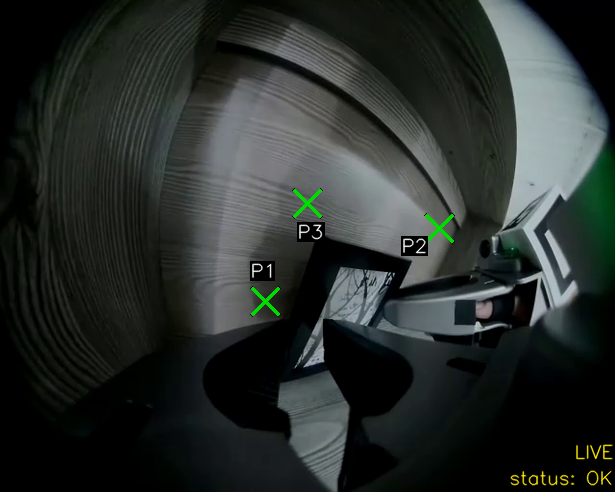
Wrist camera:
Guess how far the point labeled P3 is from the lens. Roughly 12.8 centimetres.
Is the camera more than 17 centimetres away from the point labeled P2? Yes.
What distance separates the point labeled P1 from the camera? Maybe 14.7 centimetres.
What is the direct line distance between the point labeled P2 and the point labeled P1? That's roughly 36.8 centimetres.
